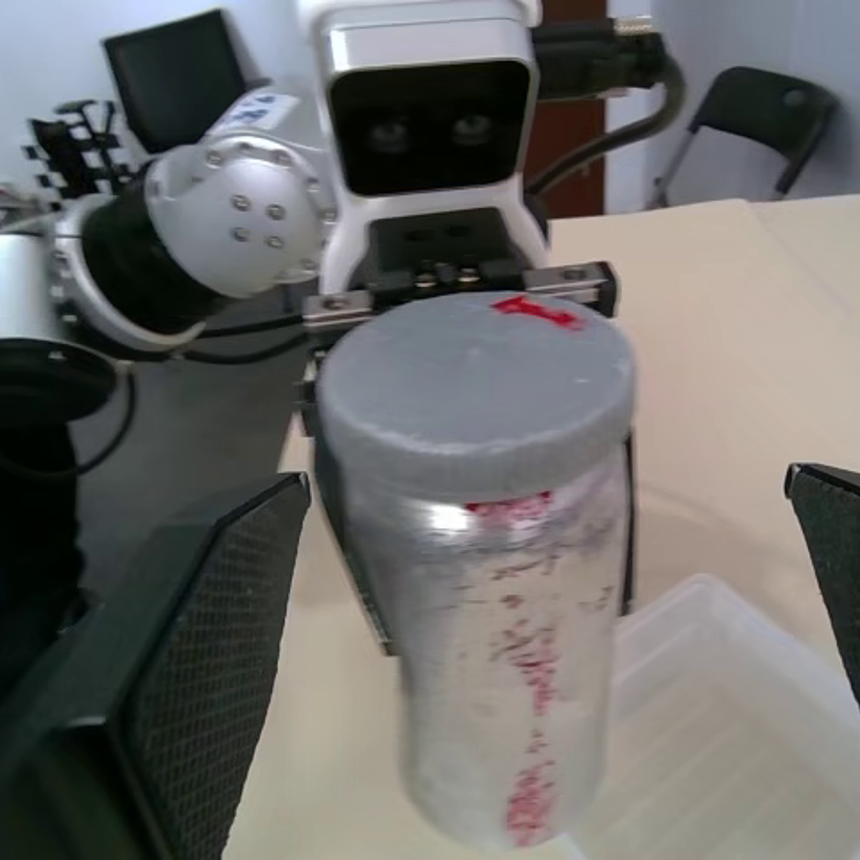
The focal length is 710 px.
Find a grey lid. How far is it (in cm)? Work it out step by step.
Position in the image: (457, 398)
Edges: (319, 396), (633, 396)
Span in the image = 633 - 319 = 314 px
Real span ≈ 4.4 cm
Depth = focal length * real span / span in the image = 710 * 4.4 / 314 = 9.9 cm
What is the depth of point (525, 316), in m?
0.119
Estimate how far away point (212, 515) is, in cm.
7.9
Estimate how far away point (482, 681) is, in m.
0.114
